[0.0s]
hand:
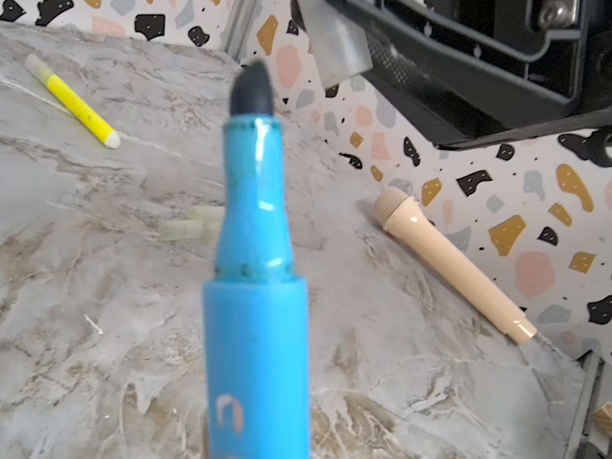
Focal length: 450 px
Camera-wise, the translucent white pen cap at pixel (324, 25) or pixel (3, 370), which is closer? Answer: the translucent white pen cap at pixel (324, 25)
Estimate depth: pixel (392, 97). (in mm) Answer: 170 millimetres
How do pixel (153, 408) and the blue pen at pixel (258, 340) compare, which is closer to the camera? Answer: the blue pen at pixel (258, 340)
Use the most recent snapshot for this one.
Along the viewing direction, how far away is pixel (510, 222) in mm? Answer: 664 millimetres
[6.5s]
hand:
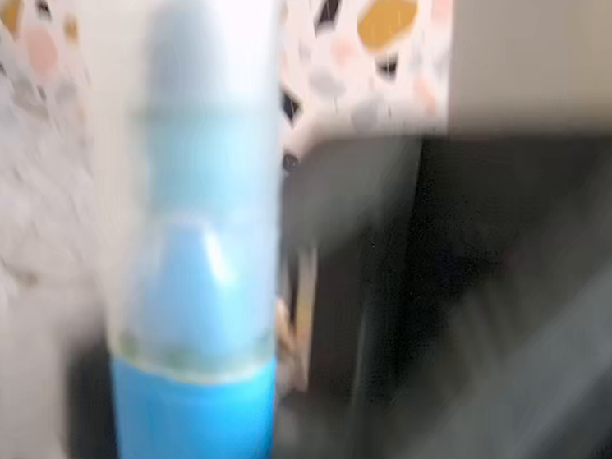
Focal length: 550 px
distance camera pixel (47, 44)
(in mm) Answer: 763 millimetres
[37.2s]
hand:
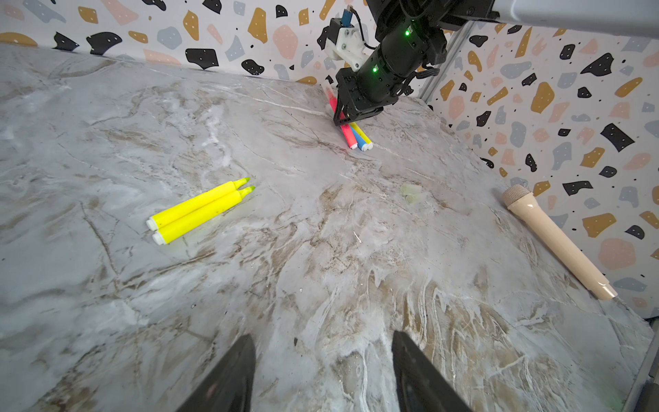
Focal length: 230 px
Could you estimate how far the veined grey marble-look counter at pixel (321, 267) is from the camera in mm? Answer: 279 millimetres
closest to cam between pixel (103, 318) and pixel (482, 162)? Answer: pixel (103, 318)
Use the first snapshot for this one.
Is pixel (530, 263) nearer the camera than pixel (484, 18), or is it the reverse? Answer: pixel (484, 18)
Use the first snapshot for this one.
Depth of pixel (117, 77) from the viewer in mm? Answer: 556 millimetres
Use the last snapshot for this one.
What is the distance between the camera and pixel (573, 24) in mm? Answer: 198 millimetres
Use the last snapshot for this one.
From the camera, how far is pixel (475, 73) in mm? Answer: 660 millimetres
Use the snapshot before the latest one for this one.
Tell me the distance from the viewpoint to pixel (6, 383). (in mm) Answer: 340 millimetres
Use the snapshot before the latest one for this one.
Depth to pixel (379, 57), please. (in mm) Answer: 681 millimetres
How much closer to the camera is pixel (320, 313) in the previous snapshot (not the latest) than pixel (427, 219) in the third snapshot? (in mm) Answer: 284 millimetres
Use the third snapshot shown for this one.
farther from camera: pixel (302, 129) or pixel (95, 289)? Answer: pixel (302, 129)
